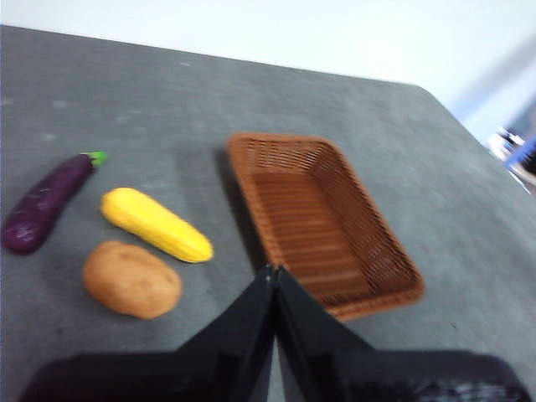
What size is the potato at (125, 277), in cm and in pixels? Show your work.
True span ≈ 9.2 cm
Edge pixels: (89, 255), (173, 308)
Span in pixels = √((173 − 89)² + (308 − 255)²) = 99 px
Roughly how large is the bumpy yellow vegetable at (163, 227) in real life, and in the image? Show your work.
True span ≈ 13.5 cm
Edge pixels: (104, 195), (212, 253)
Span in pixels = √((212 − 104)² + (253 − 195)²) = 123 px
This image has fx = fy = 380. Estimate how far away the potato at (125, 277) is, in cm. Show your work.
Distance = focal length × true span ÷ span in pixels = 380 × 9.2 ÷ 99 = 35.3 cm
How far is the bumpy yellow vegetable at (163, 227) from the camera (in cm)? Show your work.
Distance = focal length × true span ÷ span in pixels = 380 × 13.5 ÷ 123 = 41.7 cm
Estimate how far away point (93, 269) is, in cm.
34.8
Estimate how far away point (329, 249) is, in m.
0.531
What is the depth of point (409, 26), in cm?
92.5
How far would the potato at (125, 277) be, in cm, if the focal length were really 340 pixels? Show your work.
Distance = focal length × true span ÷ span in pixels = 340 × 9.2 ÷ 99 = 31.6 cm
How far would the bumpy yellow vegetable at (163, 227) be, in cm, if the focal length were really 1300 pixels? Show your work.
Distance = focal length × true span ÷ span in pixels = 1300 × 13.5 ÷ 123 = 142.7 cm
